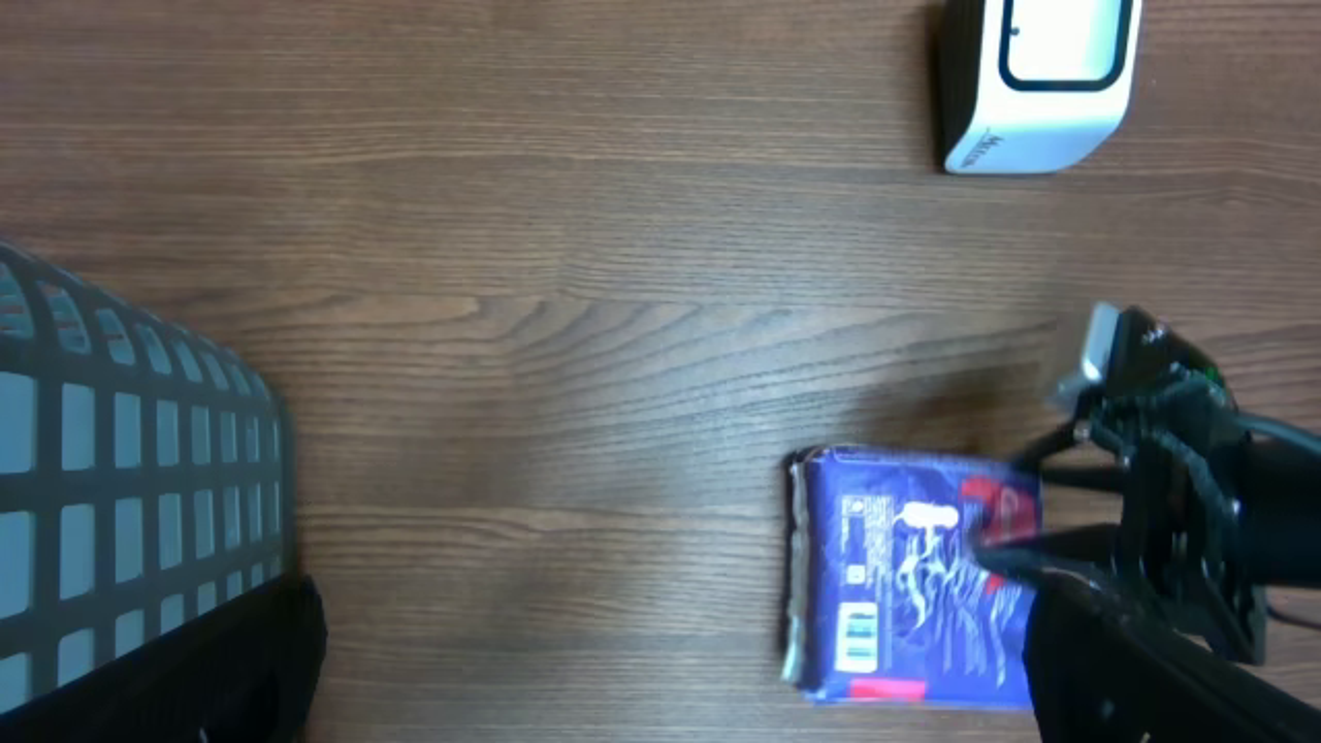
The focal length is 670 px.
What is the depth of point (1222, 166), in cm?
44.2
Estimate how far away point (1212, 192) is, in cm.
43.9
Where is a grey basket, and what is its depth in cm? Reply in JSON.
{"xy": [145, 424], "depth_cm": 23.1}
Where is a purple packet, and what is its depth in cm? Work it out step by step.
Pixel: (905, 620)
Endpoints: (908, 701), (916, 452)
Size in pixels = sqrt((916 - 908)^2 + (701 - 452)^2) = 249 px
Actual size ≈ 12.4 cm
Depth = focal length * actual size / size in pixels = 670 * 12.4 / 249 = 33.4 cm
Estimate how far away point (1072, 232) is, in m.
0.430
